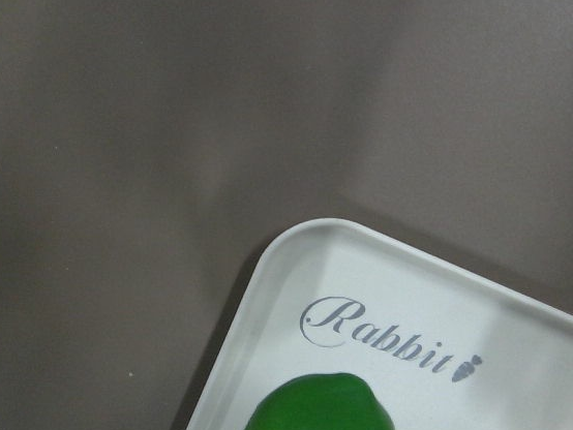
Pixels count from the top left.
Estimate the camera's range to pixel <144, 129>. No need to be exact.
22 cm
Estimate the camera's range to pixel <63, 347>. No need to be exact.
24 cm
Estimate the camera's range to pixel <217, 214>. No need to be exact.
23 cm
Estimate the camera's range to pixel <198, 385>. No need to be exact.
24 cm
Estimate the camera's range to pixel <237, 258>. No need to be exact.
23 cm
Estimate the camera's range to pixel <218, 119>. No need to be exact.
22 cm
